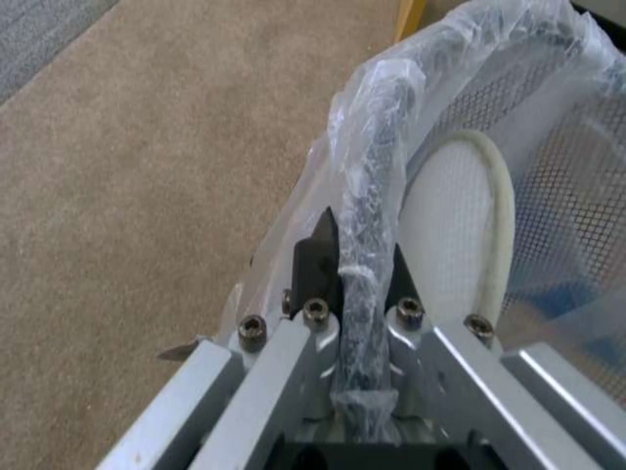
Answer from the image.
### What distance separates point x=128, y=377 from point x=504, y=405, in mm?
363 mm

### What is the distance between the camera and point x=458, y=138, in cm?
16.4 cm

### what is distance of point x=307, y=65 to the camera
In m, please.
0.633 m

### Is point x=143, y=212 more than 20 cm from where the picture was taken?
yes

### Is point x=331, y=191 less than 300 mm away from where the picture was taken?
yes

